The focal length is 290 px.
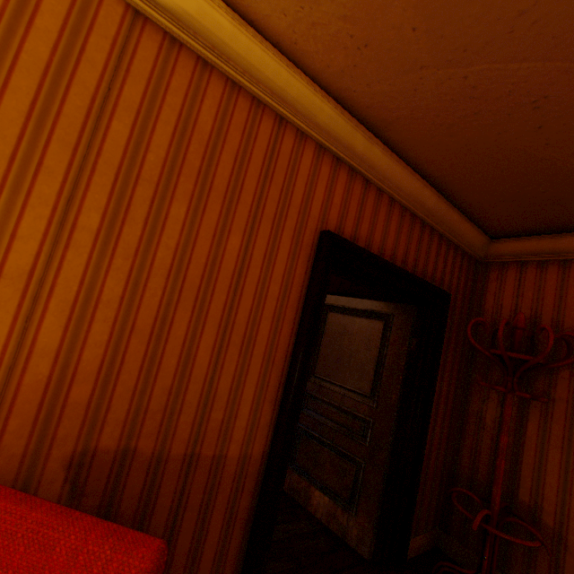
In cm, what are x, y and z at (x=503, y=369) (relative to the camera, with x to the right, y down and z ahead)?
(182, 69, 241)

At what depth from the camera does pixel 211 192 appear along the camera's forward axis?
1.48 meters

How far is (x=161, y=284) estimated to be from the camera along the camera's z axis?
1.36 meters

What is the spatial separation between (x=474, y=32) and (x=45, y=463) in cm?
253

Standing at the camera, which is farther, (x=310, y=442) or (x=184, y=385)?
(x=310, y=442)

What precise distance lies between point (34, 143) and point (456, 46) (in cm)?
183

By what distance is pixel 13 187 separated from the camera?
1.06 m

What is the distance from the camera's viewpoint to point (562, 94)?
4.64 ft

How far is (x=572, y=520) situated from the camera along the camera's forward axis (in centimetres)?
222

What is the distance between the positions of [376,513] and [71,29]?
3688 millimetres

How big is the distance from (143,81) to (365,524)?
3550mm

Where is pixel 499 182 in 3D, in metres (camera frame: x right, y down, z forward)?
(1.61, -0.79, 2.18)

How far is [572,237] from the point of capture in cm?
258

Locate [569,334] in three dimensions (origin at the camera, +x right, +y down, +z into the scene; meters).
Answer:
(2.15, 0.36, 2.18)

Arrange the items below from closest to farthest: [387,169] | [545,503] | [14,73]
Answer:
[14,73], [387,169], [545,503]

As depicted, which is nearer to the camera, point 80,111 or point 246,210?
point 80,111

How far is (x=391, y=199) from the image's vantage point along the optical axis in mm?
2314

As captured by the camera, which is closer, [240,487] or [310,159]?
[240,487]

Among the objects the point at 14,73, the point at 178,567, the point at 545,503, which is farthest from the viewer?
the point at 545,503

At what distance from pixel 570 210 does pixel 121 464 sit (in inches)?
137

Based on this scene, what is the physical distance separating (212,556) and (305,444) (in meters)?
1.75

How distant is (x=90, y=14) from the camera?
1.17 metres

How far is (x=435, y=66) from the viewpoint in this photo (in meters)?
1.43
